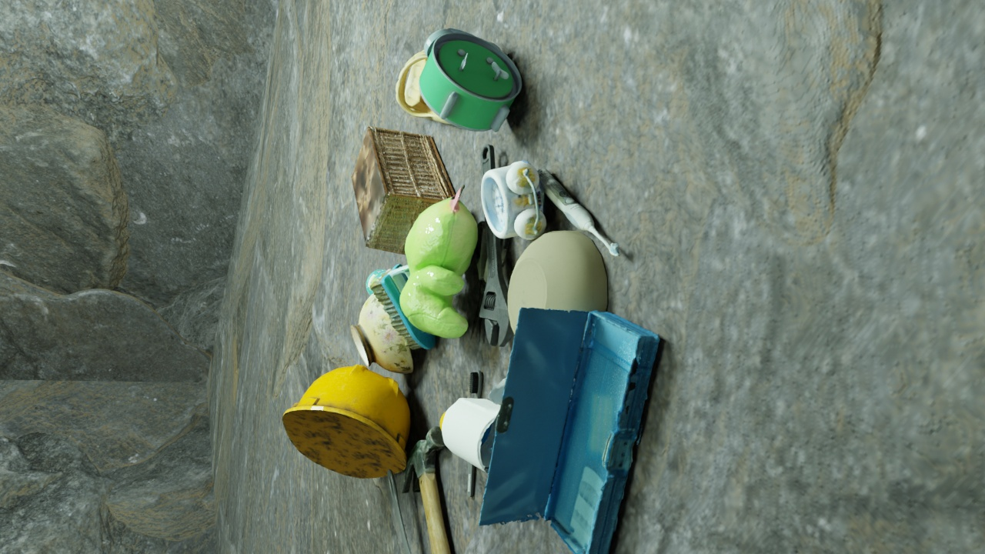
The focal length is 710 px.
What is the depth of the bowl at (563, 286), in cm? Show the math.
Opposite edges: (509, 281), (608, 280)
Real size across the line of sight: about 10.7 cm
Apparent size = sqrt((608 - 509)^2 + (281 - 280)^2) = 99 px
Distance from the camera = focal length * real size / apparent size = 710 * 10.7 / 99 = 76.7 cm
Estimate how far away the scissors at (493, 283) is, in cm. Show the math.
Opposite edges: (484, 222), (492, 346)
Real size across the line of sight: about 16.6 cm
Apparent size = sqrt((492 - 484)^2 + (346 - 222)^2) = 124 px
Distance from the camera = focal length * real size / apparent size = 710 * 16.6 / 124 = 95.0 cm
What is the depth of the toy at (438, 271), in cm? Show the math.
Opposite edges: (460, 187), (444, 338)
Real size across the line of sight: about 20.4 cm
Apparent size = sqrt((460 - 444)^2 + (338 - 187)^2) = 152 px
Distance from the camera = focal length * real size / apparent size = 710 * 20.4 / 152 = 95.3 cm
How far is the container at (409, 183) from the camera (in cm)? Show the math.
Opposite edges: (402, 131), (402, 254)
Real size across the line of sight: about 19.2 cm
Apparent size = 254 - 131 = 123 px
Distance from the camera = focal length * real size / apparent size = 710 * 19.2 / 123 = 110.8 cm
